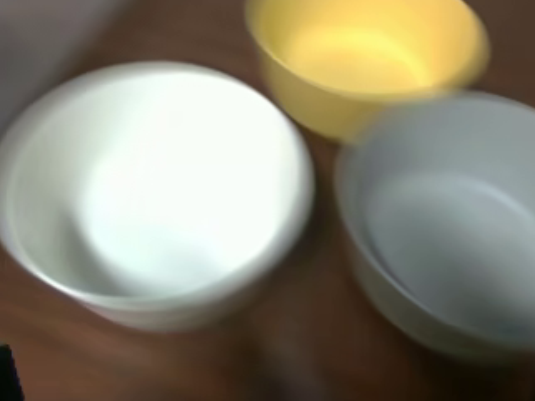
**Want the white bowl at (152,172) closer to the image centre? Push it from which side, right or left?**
left

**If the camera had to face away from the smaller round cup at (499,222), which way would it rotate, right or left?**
left

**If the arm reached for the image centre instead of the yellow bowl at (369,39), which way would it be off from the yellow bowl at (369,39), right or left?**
left

